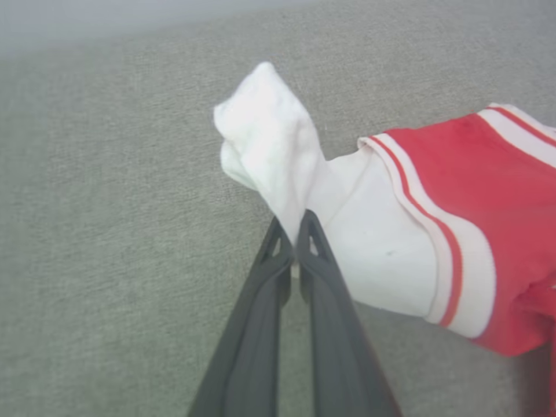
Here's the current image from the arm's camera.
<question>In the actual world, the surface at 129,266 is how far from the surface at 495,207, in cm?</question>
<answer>Estimated: 18.6 cm.</answer>
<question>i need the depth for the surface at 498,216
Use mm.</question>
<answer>125 mm.</answer>
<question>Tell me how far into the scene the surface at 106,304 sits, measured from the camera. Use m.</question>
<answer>0.144 m from the camera.</answer>
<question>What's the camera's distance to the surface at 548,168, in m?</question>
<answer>About 0.137 m.</answer>
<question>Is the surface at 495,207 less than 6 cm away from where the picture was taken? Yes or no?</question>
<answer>No.</answer>
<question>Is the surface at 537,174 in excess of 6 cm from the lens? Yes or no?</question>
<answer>Yes.</answer>
